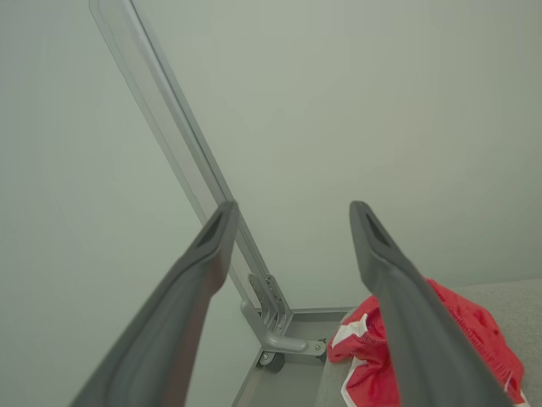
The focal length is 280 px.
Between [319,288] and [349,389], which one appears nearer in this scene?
[349,389]

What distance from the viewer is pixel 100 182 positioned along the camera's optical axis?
52.1 centimetres

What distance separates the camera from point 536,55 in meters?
0.419

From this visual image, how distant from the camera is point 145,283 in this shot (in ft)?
1.844

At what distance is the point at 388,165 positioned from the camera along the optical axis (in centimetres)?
58.8

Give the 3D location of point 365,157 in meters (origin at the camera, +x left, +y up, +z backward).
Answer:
(-0.209, 0.103, -0.600)

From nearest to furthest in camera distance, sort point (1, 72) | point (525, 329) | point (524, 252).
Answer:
point (525, 329)
point (1, 72)
point (524, 252)

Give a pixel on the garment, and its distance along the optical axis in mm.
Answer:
[484, 338], 270 mm

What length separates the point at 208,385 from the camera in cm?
63.1

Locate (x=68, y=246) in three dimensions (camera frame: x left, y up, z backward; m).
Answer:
(0.333, -0.070, -0.463)

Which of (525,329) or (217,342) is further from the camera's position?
(217,342)

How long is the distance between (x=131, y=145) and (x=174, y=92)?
0.179m

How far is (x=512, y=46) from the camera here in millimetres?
426

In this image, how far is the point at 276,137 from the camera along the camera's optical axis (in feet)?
2.144

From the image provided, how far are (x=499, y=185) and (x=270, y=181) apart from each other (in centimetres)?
50.0

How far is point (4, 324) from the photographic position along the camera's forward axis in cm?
38.2

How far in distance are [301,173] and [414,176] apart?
25.3 cm

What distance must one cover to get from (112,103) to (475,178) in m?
0.754
